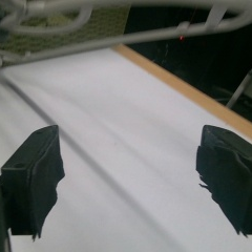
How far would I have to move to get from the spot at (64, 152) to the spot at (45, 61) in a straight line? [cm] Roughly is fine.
24
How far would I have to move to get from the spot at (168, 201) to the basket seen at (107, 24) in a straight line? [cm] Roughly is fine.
42
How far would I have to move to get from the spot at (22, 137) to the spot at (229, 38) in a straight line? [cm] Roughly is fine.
161
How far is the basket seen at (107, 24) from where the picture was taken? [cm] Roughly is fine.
52
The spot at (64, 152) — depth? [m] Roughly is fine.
0.29
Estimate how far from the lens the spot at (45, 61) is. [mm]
443
